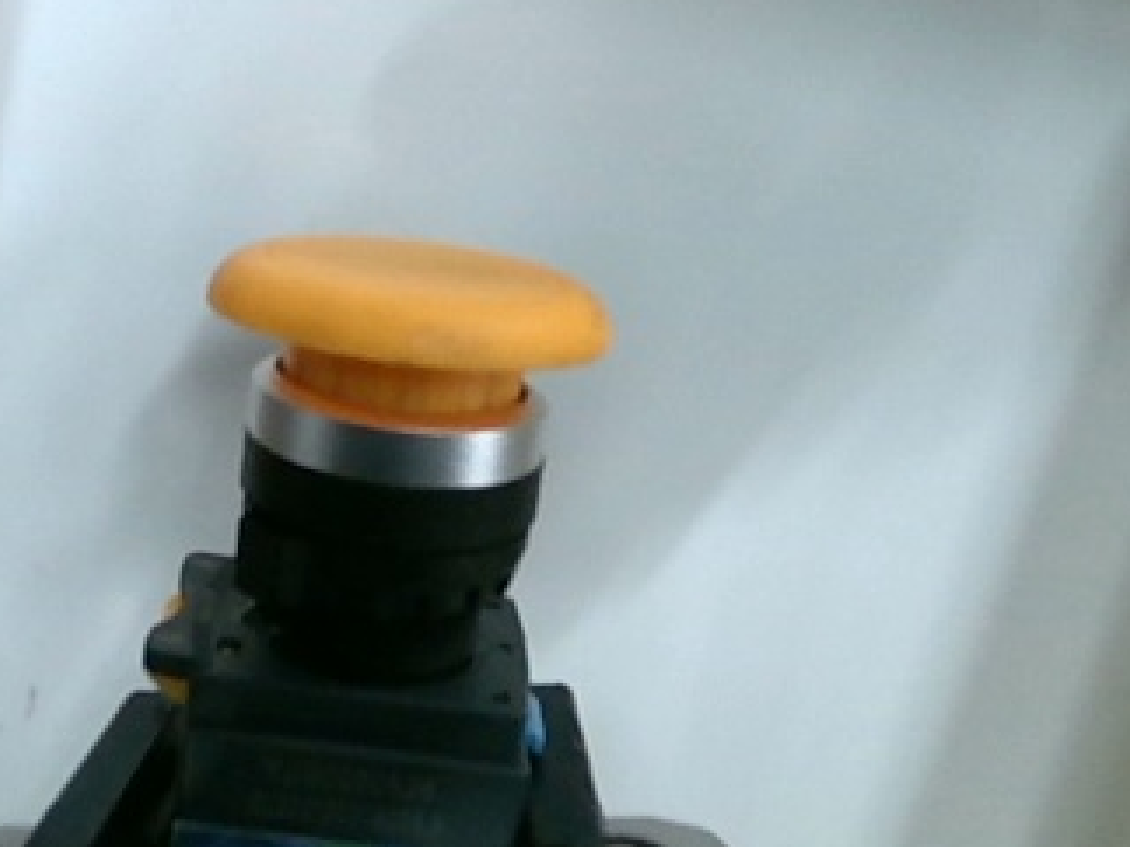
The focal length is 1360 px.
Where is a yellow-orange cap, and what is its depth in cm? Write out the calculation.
Position in the image: (404, 327)
Edges: (219, 311), (605, 348)
Size in the image = √((605 - 219)² + (348 - 311)²) = 388 px
Physical size ≈ 3.8 cm
Depth = focal length × physical size / size in the image = 1360 × 3.8 / 388 = 13.3 cm
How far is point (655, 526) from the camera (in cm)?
18.9
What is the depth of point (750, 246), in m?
0.18
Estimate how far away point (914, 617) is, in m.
0.20
